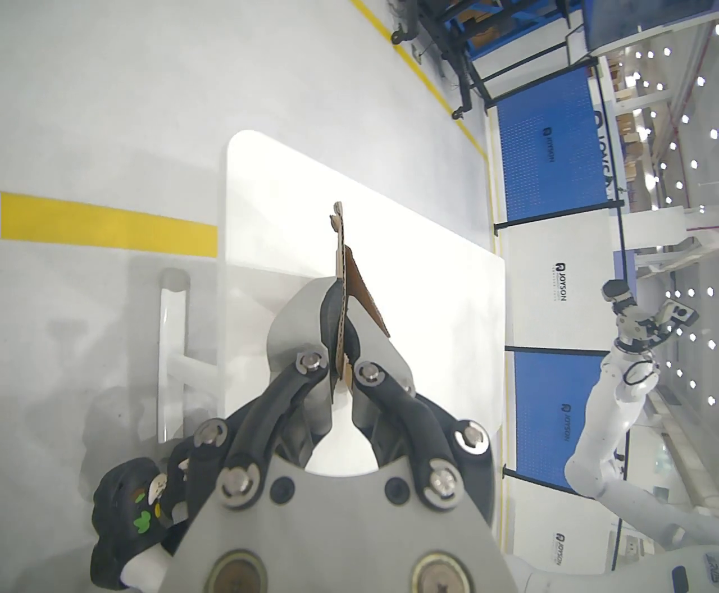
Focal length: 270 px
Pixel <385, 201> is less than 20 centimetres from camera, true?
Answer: No
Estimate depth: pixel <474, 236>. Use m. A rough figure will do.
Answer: Somewhere near 2.64 metres.
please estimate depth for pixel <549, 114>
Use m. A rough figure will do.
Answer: The camera is 2.80 metres from pixel <549, 114>.
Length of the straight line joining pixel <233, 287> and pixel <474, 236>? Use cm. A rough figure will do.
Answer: approx 286 centimetres
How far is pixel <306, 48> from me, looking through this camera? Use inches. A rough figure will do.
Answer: Maybe 44 inches.
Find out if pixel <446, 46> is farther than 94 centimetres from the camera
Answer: Yes
